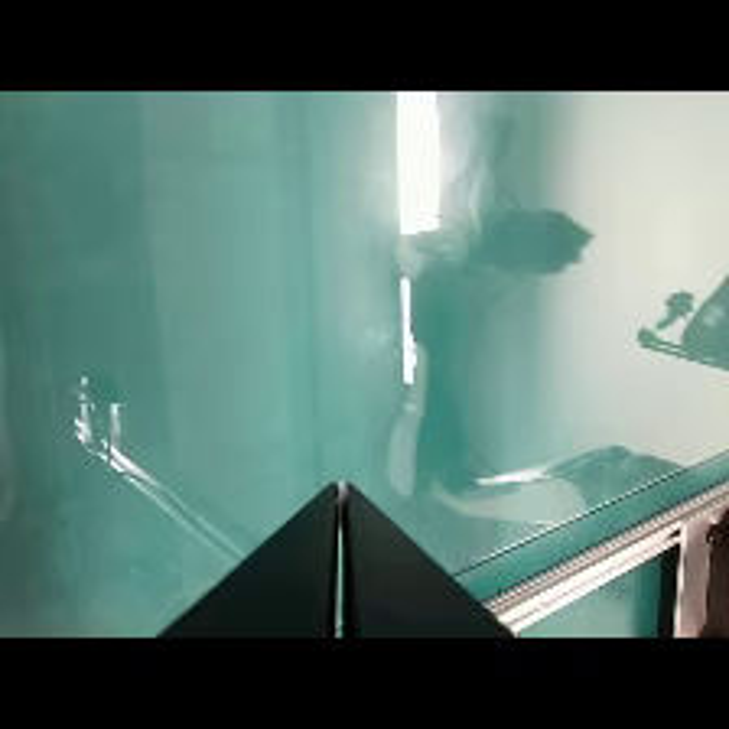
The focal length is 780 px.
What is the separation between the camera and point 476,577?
0.485 meters
